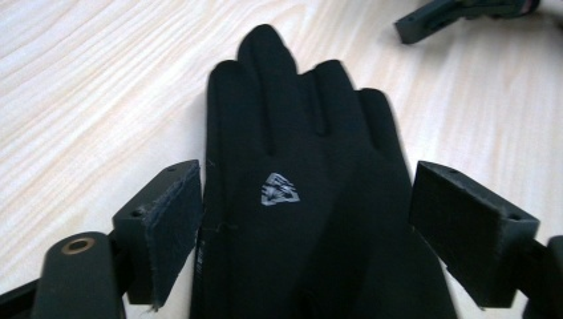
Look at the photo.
In this image, the depth of the point at column 426, row 104 is roughly 20.2 centimeters.
In this image, the depth of the point at column 319, row 189 is roughly 14.4 centimeters.
In this image, the depth of the point at column 284, row 274 is roughly 11.3 centimeters.
In this image, the depth of the point at column 298, row 251 is roughly 12.1 centimeters.
In this image, the depth of the point at column 124, row 200 is roughly 14.5 centimeters.
In this image, the depth of the point at column 252, row 88 is roughly 17.7 centimeters.
